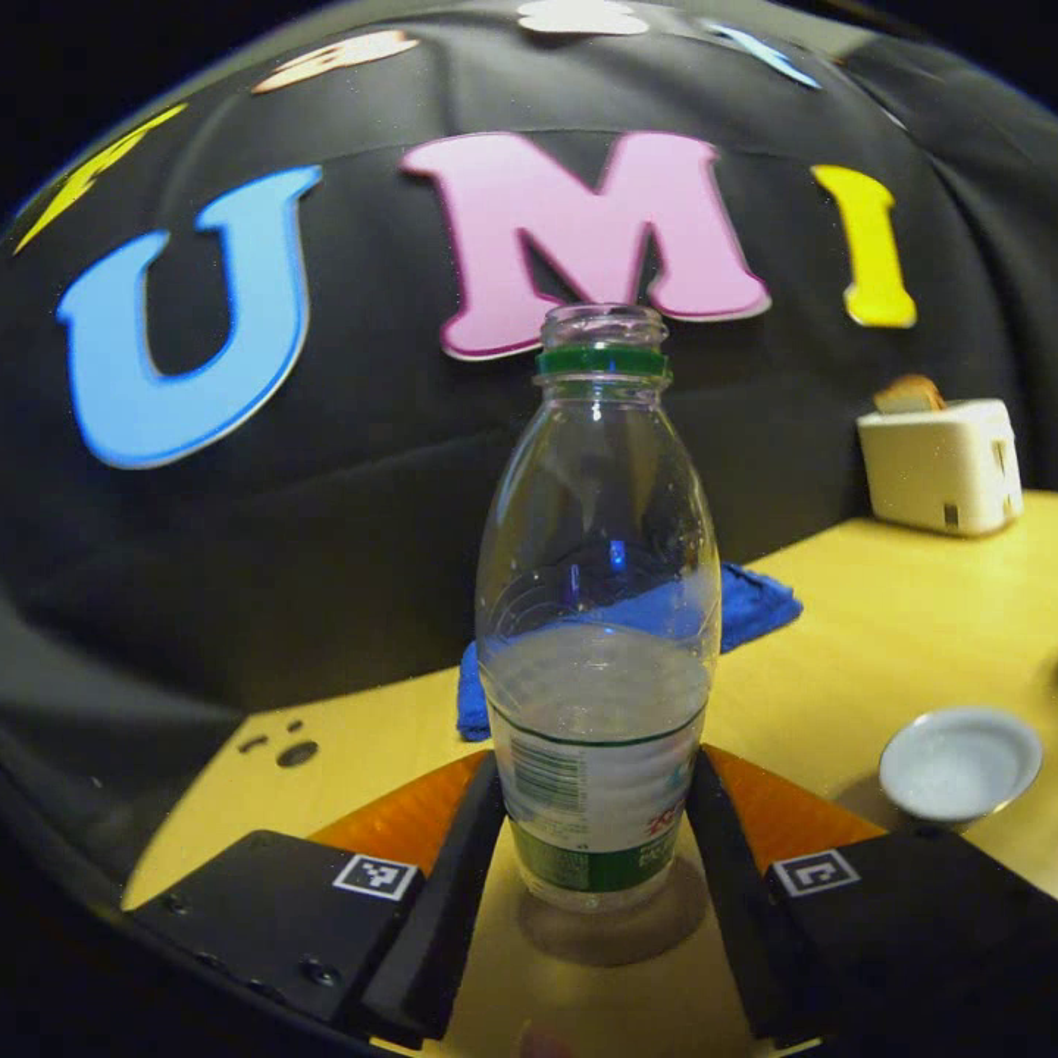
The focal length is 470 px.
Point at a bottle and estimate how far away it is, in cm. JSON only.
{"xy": [597, 567], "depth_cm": 9.1}
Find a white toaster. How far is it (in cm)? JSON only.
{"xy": [942, 453], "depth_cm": 41.3}
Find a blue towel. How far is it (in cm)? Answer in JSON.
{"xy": [760, 604], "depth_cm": 41.8}
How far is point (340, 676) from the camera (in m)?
0.435
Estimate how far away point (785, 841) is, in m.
0.079
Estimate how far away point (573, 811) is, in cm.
10.1
